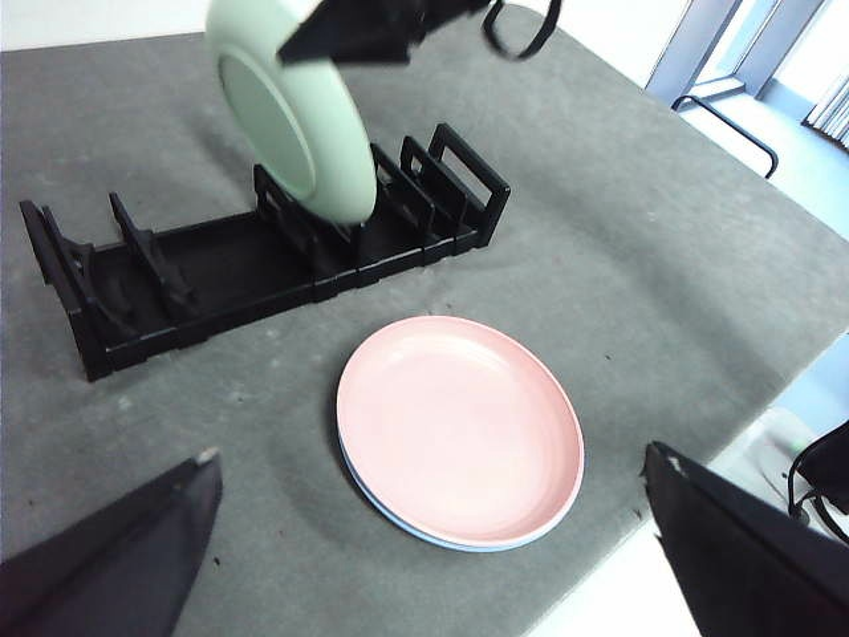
Q1. Moving 70 centimeters along the pointing direction, do the gripper's fingertips undershoot the black plate rack at (149,295)?
A1. no

Q2. To place the black plate rack at (149,295) at the pink plate at (460,431), which direction across the image would it travel, left or right?
A2. right

Q3. Looking at the frame, which way is the black plate rack at (149,295) from the pink plate at (460,431), up or down?
A3. up

